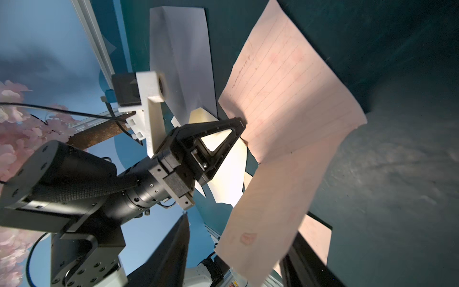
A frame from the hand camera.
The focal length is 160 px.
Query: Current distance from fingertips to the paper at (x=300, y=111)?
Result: I estimate 10.2 cm.
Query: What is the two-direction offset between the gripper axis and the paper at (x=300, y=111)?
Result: The gripper should go 6.0 cm right and 4.2 cm up.
